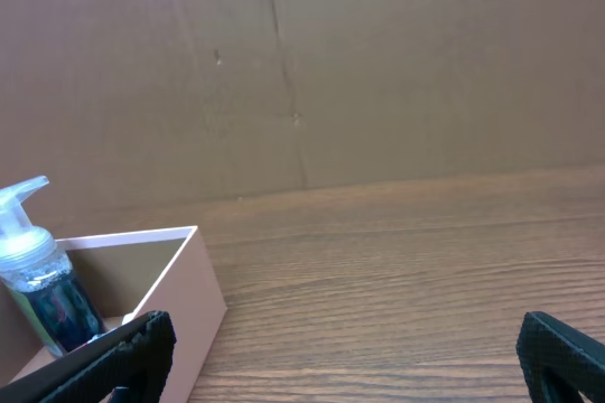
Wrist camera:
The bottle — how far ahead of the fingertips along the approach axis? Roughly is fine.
Roughly 178 millimetres.
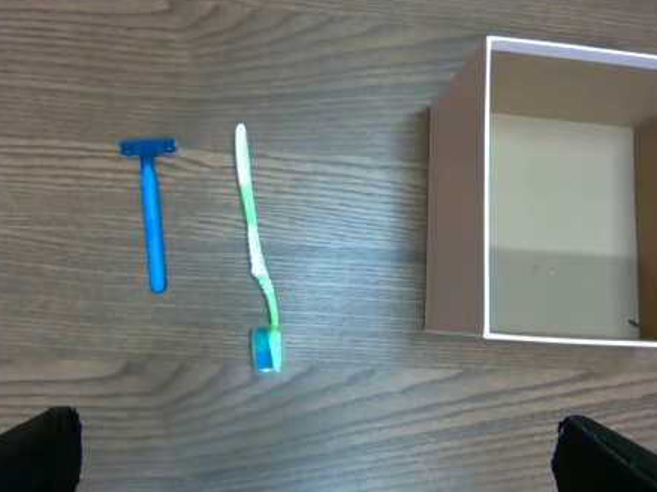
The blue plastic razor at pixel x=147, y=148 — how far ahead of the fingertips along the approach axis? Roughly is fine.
Roughly 288 millimetres.
